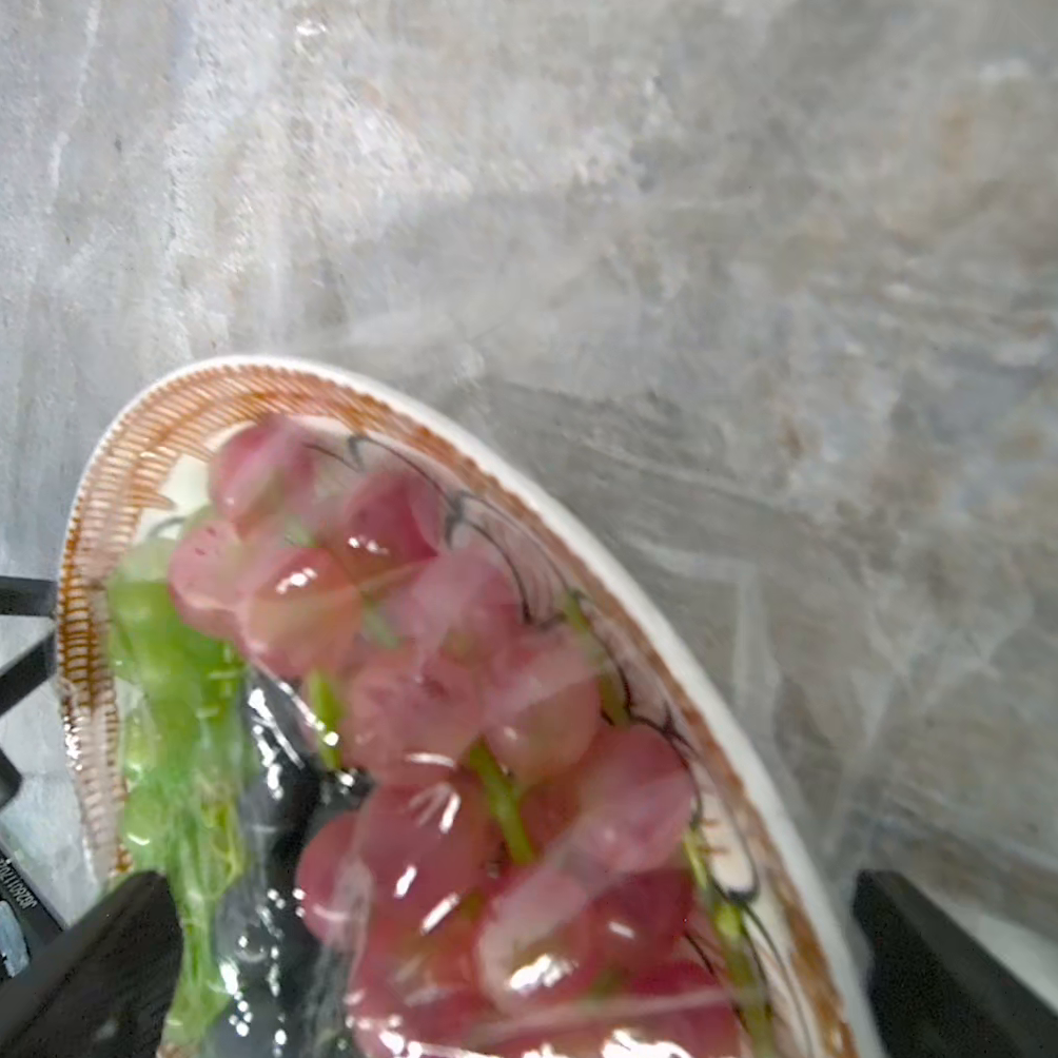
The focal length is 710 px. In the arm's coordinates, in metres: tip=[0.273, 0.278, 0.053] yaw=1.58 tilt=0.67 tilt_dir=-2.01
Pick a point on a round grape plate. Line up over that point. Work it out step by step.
Round grape plate: pixel (145, 472)
Where the gripper would land: (671, 765)
Error right in the image ≈ -0.109 m
Error up in the image ≈ 0.045 m
Image right, in the arm's axes = (cos(yaw), sin(yaw)) = (cos(1.58), sin(1.58)) = (-0.009, 1.000)
Image up, in the arm's axes = (-sin(yaw), cos(yaw)) = (-1.000, -0.009)
Move = error right × image right + error up × image up = -0.109 × (-0.009, 1.000) + 0.045 × (-1.000, -0.009) = (-0.044, -0.109) m
Target = tip + move = (0.273, 0.278) + (-0.044, -0.109) = (0.229, 0.169) m
Length of the move = √((-0.044)² + (-0.109)²) = 0.118 m
Lined up before moving (within 0.02 m)? 0.118 ≥ 0.02, so no
